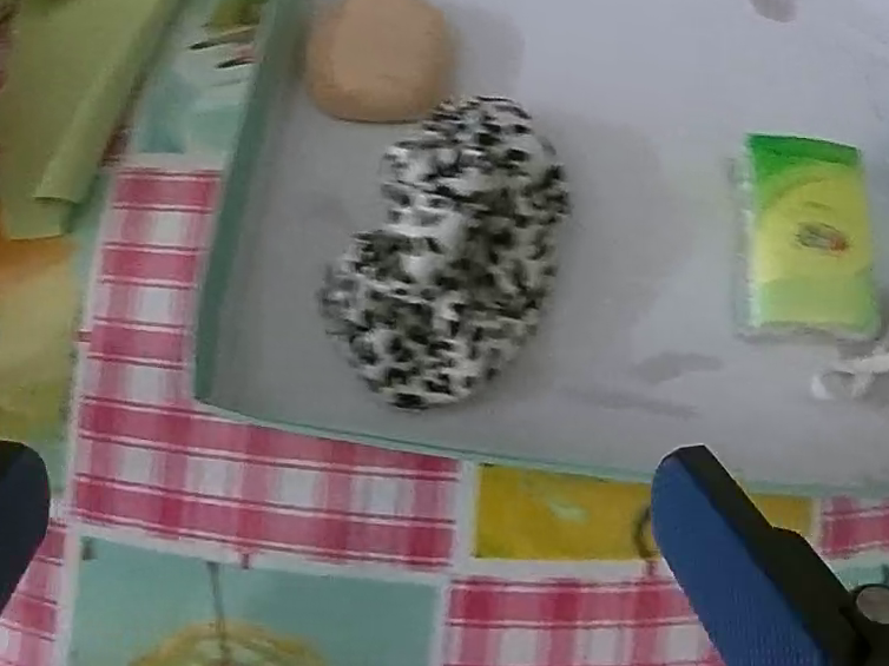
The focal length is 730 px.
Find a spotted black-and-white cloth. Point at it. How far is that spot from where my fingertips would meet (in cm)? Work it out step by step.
Where the fingertips would meet: at (349, 435), depth ≈ 12.9 cm
Spotted black-and-white cloth: at (455, 284), depth ≈ 19.2 cm
Ahead = object depth - fingertip depth = 19.2 - 12.9 = 6.3 cm
Right of the fingertips ≈ 2.9 cm
Down from the fingertips ≈ -2.3 cm
Straight-line distance = √(ahead² + right² + down²) = √(6.3² + 2.9² + (-2.3)²) = 7.3 cm
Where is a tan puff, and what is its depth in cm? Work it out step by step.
Pixel: (381, 54)
Edge pixels: (305, 55), (454, 55)
Apparent span = 454 - 305 = 149 px
True span ≈ 4.9 cm
Depth = focal length · true span / apparent span = 730 · 4.9 / 149 = 24.0 cm
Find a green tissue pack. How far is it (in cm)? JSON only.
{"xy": [805, 237], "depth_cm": 18.8}
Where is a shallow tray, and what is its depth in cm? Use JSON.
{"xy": [267, 160], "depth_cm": 23.6}
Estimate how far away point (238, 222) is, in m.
0.22
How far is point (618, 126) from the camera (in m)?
0.23
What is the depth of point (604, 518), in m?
0.19
